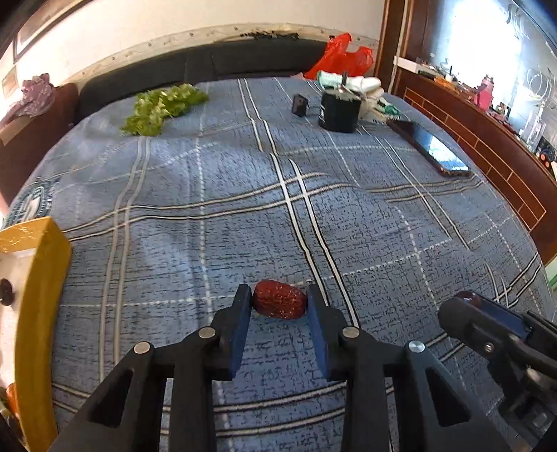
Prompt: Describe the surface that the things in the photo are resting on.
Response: They are resting on a table covered with a dark blue-grey plaid cloth.

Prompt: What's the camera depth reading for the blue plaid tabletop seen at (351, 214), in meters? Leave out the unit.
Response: 0.16

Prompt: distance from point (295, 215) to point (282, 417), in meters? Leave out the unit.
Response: 0.14

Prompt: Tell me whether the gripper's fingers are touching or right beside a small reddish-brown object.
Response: Yes, the gripper's dark fingers are on either side of a small reddish-brown object.

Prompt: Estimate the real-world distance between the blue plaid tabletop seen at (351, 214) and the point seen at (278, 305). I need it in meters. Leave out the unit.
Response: 0.09

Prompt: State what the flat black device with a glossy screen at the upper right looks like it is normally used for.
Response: Making calls and using apps

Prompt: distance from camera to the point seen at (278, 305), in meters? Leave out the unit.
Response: 0.11

